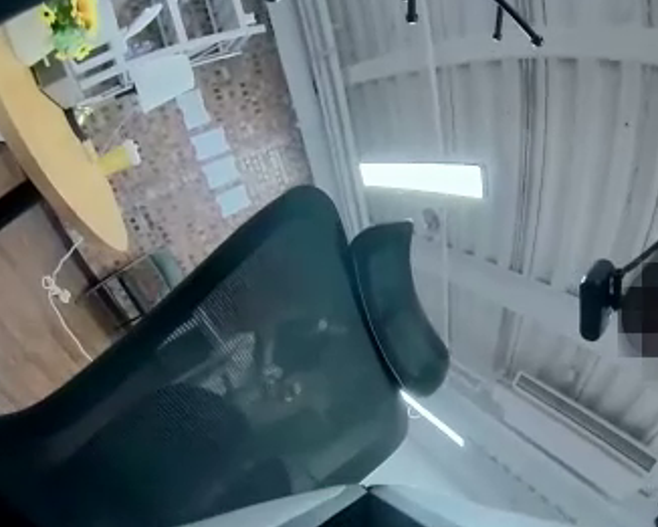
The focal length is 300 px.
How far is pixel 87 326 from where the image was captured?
1.743 metres

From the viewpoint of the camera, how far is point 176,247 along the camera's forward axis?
8.125ft

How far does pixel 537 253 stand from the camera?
1.936m

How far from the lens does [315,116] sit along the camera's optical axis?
2.785 m

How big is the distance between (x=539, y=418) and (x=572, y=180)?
1826mm

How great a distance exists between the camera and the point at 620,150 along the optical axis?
1.237 metres

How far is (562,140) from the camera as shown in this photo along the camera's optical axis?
1.516 meters

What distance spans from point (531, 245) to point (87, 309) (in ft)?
10.521

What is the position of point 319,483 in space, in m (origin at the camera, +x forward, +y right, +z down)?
(0.414, -0.021, 0.354)

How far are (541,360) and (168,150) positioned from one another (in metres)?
3.511

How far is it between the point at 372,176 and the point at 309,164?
0.845m

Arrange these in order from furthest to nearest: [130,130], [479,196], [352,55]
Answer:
[352,55], [130,130], [479,196]

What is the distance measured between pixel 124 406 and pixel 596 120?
218.0 cm

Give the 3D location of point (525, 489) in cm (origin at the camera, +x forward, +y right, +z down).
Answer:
(246.5, 227.6, 253.8)

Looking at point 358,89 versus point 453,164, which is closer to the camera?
point 453,164

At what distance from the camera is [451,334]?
298.8 cm

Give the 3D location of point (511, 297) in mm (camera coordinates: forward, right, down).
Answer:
(2026, 1353, 215)

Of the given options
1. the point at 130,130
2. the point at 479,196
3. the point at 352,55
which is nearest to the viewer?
the point at 479,196

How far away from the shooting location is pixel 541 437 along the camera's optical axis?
1.941 metres

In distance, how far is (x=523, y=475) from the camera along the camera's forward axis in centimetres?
242.0

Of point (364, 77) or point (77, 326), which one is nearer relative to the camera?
point (77, 326)

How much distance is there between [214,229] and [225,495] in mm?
2522

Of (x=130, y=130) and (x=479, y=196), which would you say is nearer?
(x=479, y=196)
